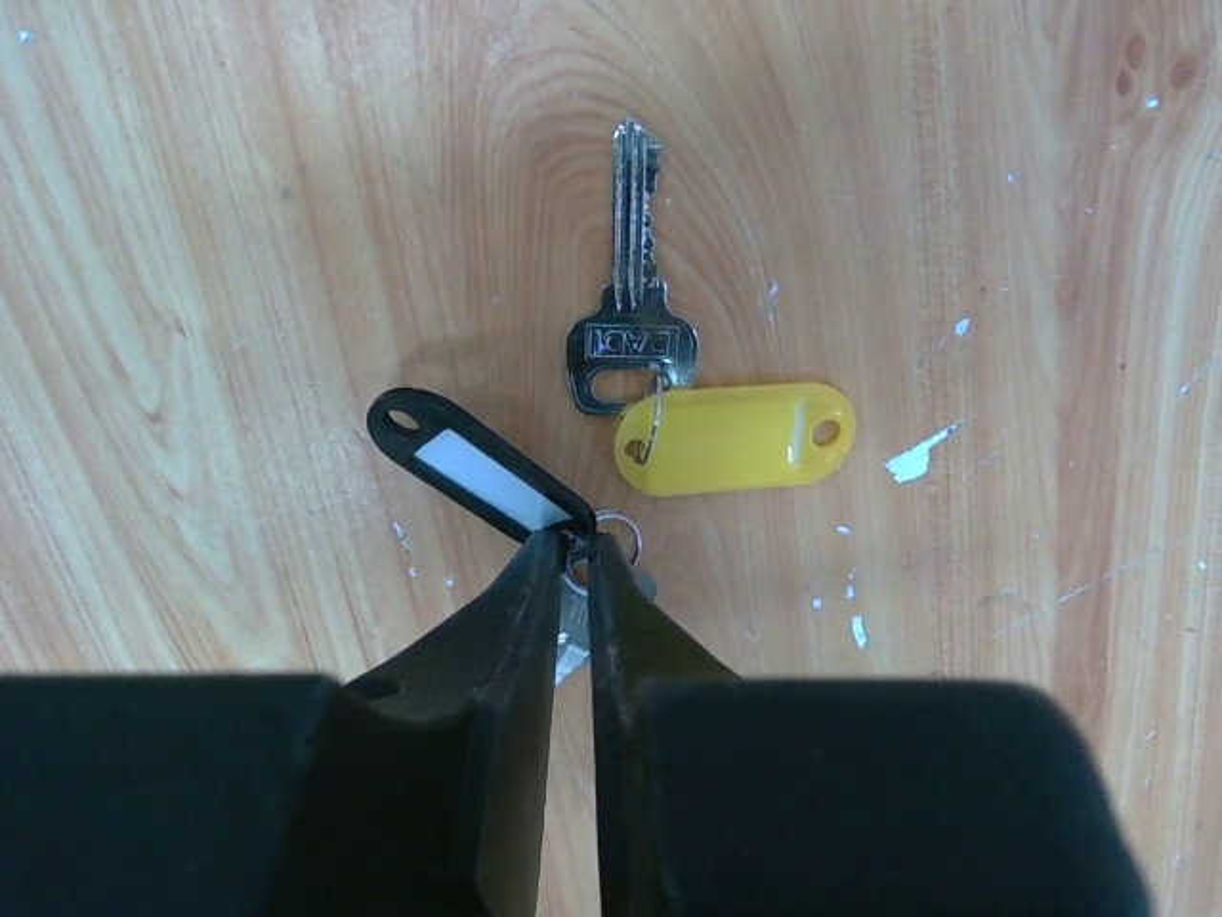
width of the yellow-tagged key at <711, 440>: 2.1 cm
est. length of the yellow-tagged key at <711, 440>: 4.9 cm
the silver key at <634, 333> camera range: 13.9 cm
